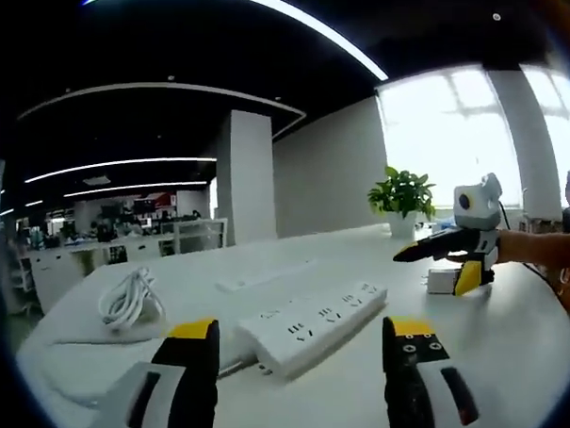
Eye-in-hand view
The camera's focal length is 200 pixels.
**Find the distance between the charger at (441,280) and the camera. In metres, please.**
The charger at (441,280) is at a depth of 0.235 metres.

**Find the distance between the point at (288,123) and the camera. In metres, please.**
The point at (288,123) is at a depth of 3.381 metres.

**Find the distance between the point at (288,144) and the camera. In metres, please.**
The point at (288,144) is at a depth of 3.623 metres.

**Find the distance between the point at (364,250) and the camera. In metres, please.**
The point at (364,250) is at a depth of 0.652 metres.

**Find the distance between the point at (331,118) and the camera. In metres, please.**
The point at (331,118) is at a depth of 2.863 metres.

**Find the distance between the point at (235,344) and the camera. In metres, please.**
The point at (235,344) is at a depth of 0.185 metres.

